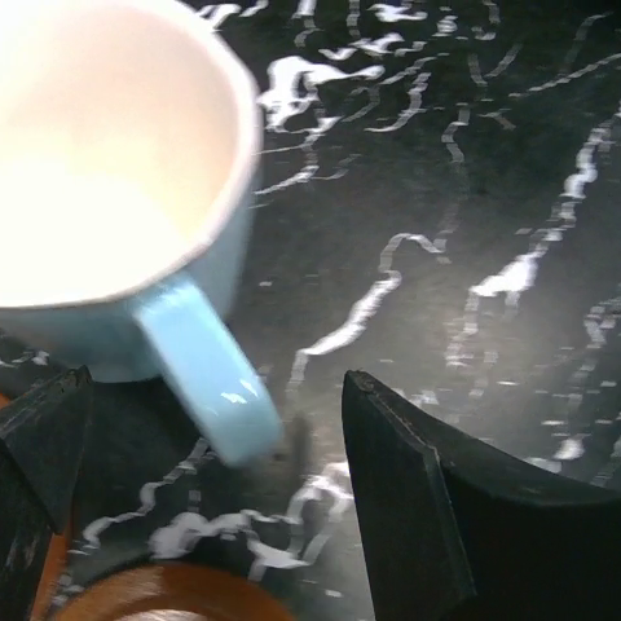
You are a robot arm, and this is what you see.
If the white-and-blue cup at pixel (113, 74) were slid straight up to the top edge of the photo, would it still be in the left half?
Answer:
yes
If the white-and-blue cup at pixel (113, 74) were dragged vertically to the bottom of the photo, would the bottom-left quarter contain it?
Answer:
yes
